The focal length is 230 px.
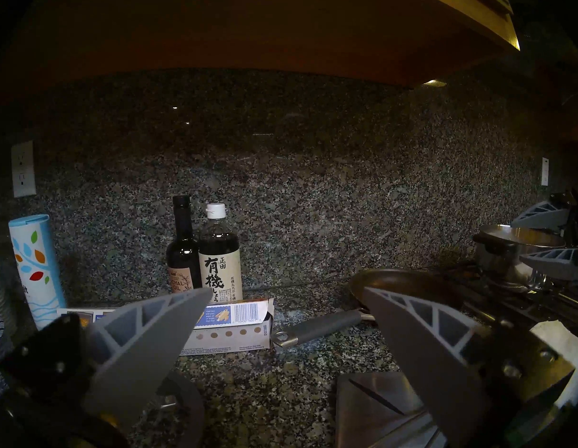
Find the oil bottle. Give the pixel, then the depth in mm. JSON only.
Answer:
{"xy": [181, 251], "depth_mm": 381}

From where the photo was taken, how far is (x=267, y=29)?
30.0cm

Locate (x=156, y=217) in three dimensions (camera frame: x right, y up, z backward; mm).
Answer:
(-257, 13, -430)

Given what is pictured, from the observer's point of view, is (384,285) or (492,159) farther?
(492,159)

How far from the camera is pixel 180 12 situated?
0.24 meters

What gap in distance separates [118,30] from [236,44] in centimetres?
17.6

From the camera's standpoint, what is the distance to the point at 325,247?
0.53 meters

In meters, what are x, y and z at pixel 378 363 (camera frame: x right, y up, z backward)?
(0.123, -0.191, -0.295)

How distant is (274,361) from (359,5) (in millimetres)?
480

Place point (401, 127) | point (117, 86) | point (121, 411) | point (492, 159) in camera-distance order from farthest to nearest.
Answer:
point (492, 159), point (401, 127), point (117, 86), point (121, 411)

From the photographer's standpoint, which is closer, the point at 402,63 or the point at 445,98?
the point at 402,63

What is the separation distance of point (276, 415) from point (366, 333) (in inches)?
7.76

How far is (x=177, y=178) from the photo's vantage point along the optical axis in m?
0.43

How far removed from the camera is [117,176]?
0.40 meters

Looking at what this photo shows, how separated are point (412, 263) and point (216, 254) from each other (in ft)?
1.67

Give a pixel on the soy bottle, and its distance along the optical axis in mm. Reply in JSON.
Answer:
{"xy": [219, 259], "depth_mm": 358}

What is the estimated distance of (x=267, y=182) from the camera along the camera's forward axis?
1.539 ft

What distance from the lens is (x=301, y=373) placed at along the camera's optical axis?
284mm

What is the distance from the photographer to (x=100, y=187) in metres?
0.39
